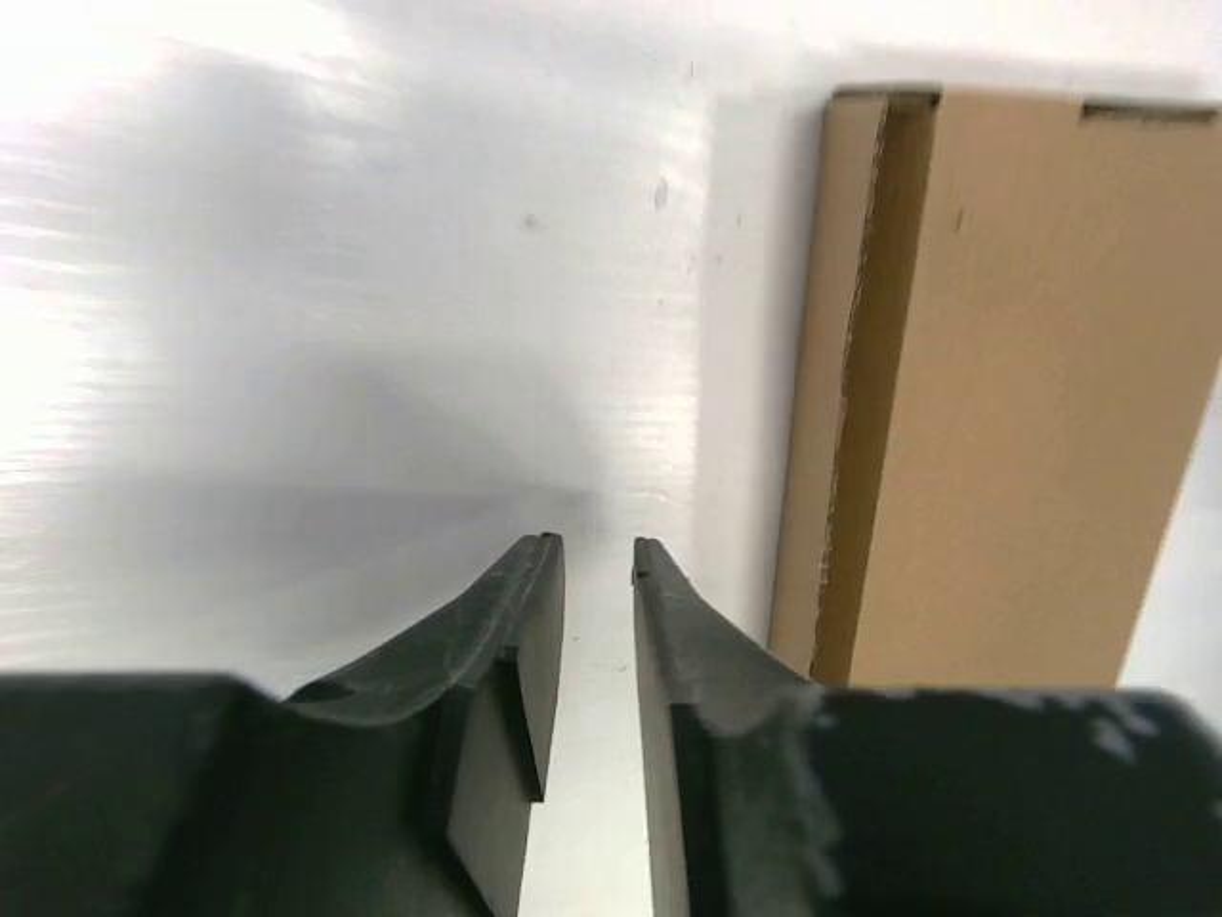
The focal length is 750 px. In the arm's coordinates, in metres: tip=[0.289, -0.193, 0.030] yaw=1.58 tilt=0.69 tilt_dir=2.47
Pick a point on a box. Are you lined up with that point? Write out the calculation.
Box: pixel (1012, 383)
Spot straight below the gripper: (554, 505)
Gap right in the image: about 0.101 m
Gap up in the image: about 0.025 m
Image right, in the arm's axes = (cos(yaw), sin(yaw)) = (cos(1.58), sin(1.58)) = (-0.009, 1.000)
Image up, in the arm's axes = (-sin(yaw), cos(yaw)) = (-1.000, -0.009)
Move = gap right * image right + gap up * image up = 0.101 * (-0.009, 1.000) + 0.025 * (-1.000, -0.009) = (-0.026, 0.101) m
Target = tip + move = (0.289, -0.193) + (-0.026, 0.101) = (0.263, -0.092) m
Distance to move = sqrt((-0.026)^2 + 0.101^2) = 0.104 m
Lined up (within 0.02 m)? 0.104 >= 0.02, so no
